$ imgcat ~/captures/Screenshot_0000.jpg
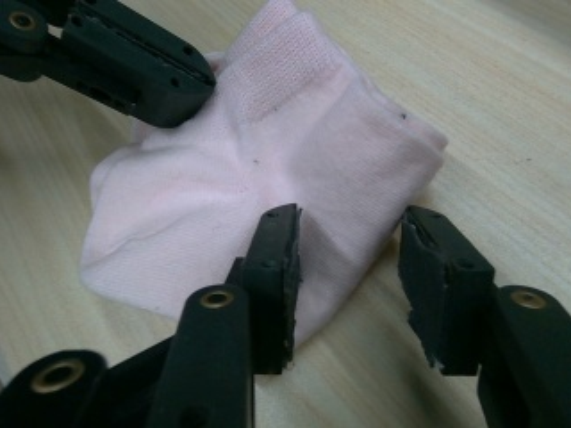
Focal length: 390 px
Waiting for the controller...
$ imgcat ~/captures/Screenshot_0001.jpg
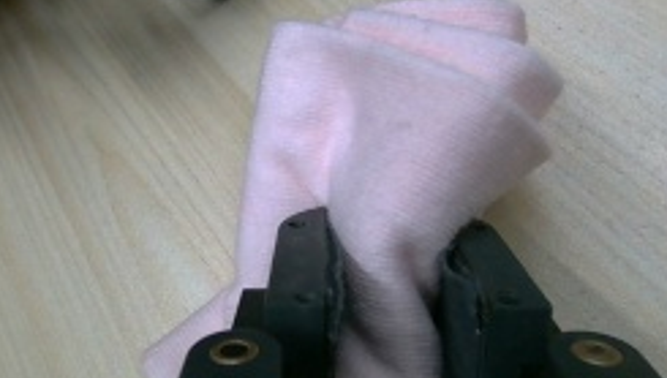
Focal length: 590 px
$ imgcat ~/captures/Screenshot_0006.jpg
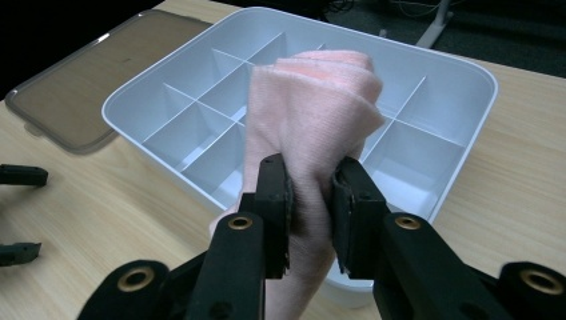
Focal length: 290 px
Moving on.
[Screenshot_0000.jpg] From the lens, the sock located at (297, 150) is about ten centimetres away.
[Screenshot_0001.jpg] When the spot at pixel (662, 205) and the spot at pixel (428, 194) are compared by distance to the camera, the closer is the spot at pixel (428, 194).
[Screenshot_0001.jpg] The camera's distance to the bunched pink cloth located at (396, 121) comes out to nine centimetres.
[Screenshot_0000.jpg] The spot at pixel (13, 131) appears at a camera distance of seventeen centimetres.
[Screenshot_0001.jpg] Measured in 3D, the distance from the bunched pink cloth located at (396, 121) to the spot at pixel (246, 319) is three centimetres.
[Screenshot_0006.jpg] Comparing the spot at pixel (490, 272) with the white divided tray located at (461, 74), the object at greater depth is the white divided tray located at (461, 74).
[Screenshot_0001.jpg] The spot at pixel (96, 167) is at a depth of sixteen centimetres.
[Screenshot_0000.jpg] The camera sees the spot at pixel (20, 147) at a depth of seventeen centimetres.
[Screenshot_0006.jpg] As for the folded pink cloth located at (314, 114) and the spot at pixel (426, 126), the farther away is the spot at pixel (426, 126).
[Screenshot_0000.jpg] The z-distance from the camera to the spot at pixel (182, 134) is twelve centimetres.
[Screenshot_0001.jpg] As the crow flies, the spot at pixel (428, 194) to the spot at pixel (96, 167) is eleven centimetres.
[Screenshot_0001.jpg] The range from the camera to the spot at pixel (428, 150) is eight centimetres.
